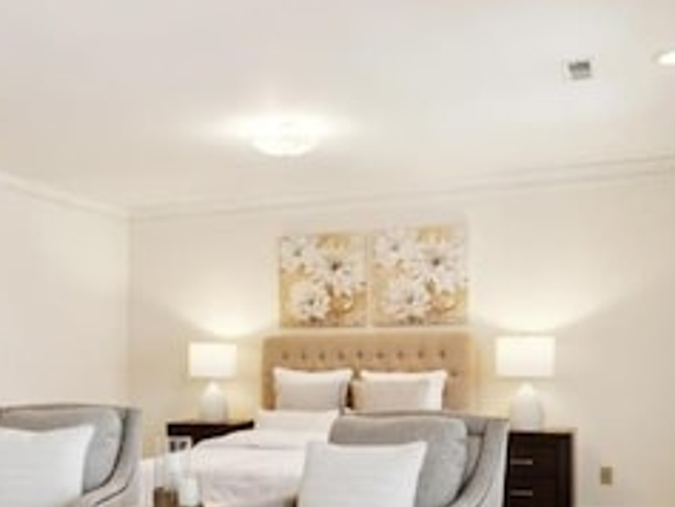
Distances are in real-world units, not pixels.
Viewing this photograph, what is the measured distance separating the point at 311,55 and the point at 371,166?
2.16 m

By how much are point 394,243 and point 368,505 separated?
3.80m

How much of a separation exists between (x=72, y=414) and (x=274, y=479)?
1112mm

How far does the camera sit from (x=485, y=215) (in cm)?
627

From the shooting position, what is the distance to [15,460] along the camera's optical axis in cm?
316

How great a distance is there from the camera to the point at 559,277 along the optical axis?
6.08 meters

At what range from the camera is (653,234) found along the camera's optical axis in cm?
590

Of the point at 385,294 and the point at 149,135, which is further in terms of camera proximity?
the point at 385,294

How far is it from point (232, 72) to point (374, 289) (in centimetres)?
275

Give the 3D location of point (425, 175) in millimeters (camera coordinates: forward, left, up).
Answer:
(6252, -571, 504)

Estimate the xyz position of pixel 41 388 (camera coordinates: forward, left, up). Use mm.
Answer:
(6025, 2092, -951)

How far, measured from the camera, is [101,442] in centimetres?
338

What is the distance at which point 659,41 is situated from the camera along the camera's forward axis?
3.88 meters

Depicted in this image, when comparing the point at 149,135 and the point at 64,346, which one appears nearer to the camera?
the point at 149,135

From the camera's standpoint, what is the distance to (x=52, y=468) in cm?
317

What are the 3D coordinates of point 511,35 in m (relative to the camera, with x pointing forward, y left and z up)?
(3.75, -0.66, 0.84)

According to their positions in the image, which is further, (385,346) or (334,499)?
(385,346)

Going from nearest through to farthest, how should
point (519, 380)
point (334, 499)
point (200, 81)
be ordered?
1. point (334, 499)
2. point (200, 81)
3. point (519, 380)

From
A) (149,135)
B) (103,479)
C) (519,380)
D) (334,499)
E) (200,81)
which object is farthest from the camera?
(519,380)

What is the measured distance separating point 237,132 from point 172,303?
2.36m

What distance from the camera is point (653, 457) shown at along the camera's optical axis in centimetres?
572

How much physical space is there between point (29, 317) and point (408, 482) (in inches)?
157

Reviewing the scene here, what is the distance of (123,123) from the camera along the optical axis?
4789mm
